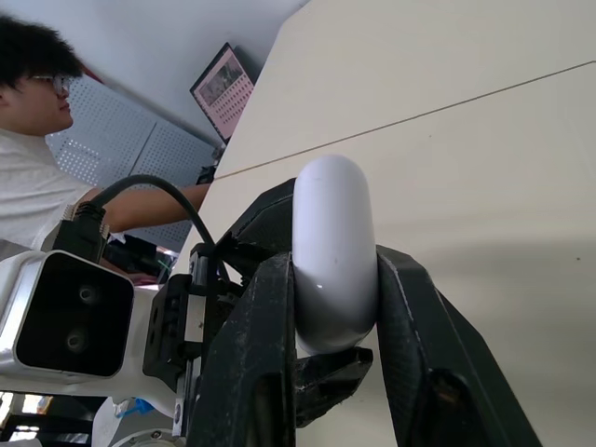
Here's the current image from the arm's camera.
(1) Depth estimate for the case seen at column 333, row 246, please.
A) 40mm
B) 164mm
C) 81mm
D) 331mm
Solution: C
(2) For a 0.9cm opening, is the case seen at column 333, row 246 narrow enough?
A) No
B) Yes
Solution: A
